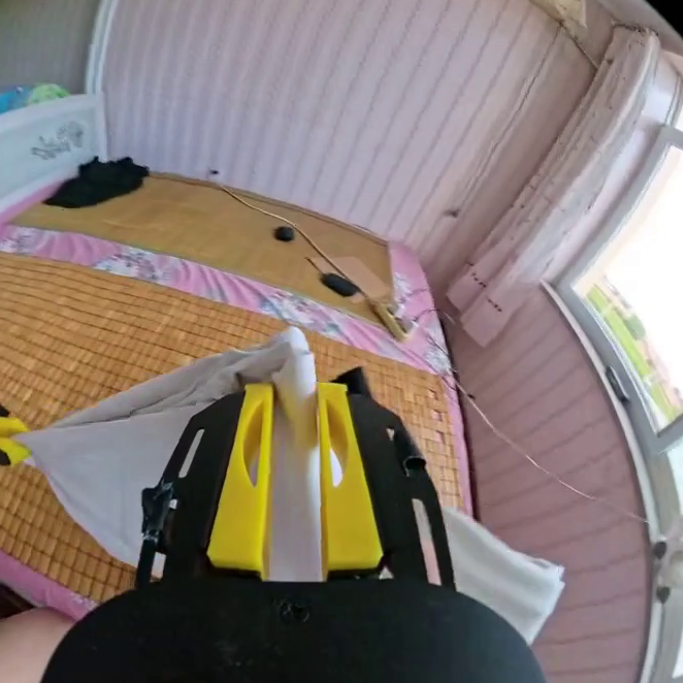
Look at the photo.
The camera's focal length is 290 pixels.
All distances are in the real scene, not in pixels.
The direct distance between point column 51, row 537 and point column 62, row 244 works out to 104.2 cm.
The distance from point column 167, row 179 to point column 73, row 392 is 143.0 cm.
Measured point to point, point column 63, row 356 and point column 105, row 556 are 50.4 cm apart.
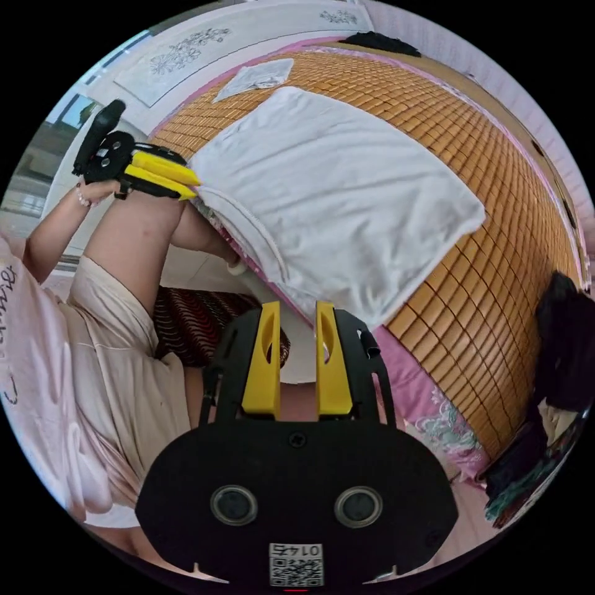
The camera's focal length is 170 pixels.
The direct distance between point column 393, row 310 and point column 437, row 191 works out to 23.5 cm.
The distance from point column 424, row 180 to point column 358, row 309 is 26.7 cm.
Measured point to point, point column 409, row 219 and point column 433, row 398 are 31.1 cm apart.
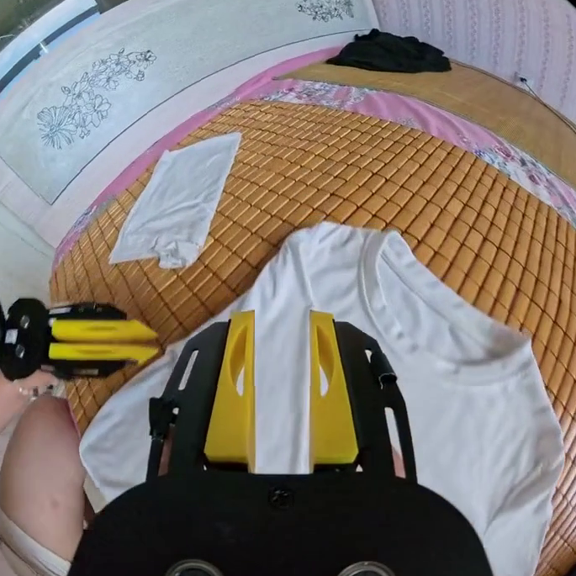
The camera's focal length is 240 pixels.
The direct distance between point column 102, row 271 and point column 212, row 453 works out to 68.2 cm.
The distance from point column 119, row 200 to point column 221, row 405 is 90.9 cm.
Measured point to point, point column 182, row 203 and point column 272, row 214 are 24.7 cm apart.
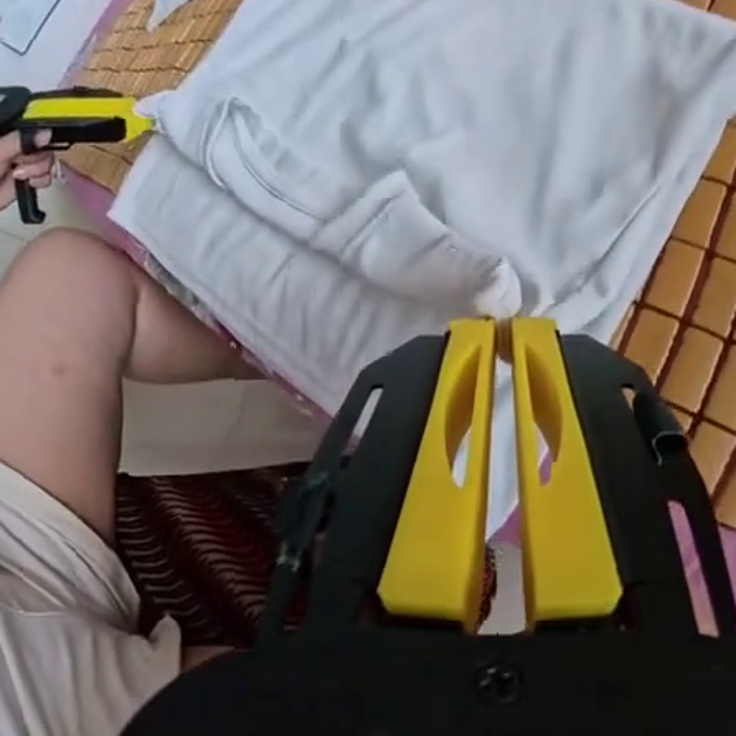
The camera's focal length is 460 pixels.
The direct distance between point column 320, row 63 and point column 728, row 448 works out to 46.0 cm.
The distance from point column 289, row 299 to point column 360, row 10 is 29.4 cm.
Measured point to point, point column 735, row 365 and point column 608, row 56 are 23.3 cm apart.
